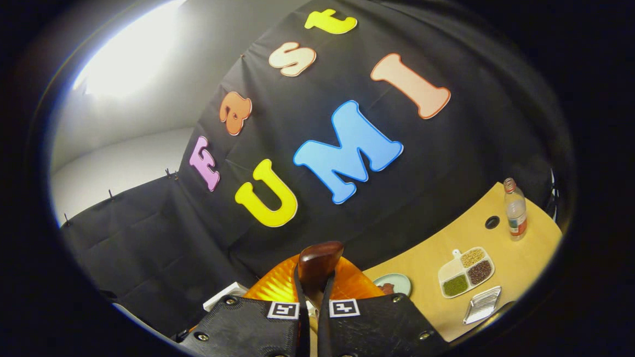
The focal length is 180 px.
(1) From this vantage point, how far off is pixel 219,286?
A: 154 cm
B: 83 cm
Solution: B
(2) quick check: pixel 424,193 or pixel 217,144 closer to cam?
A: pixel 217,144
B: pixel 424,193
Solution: B
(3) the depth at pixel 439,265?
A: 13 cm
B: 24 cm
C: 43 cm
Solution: C
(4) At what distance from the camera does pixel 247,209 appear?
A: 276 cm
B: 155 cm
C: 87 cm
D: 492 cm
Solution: C
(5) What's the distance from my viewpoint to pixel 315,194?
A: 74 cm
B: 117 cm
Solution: A
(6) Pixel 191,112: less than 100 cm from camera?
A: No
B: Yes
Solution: A
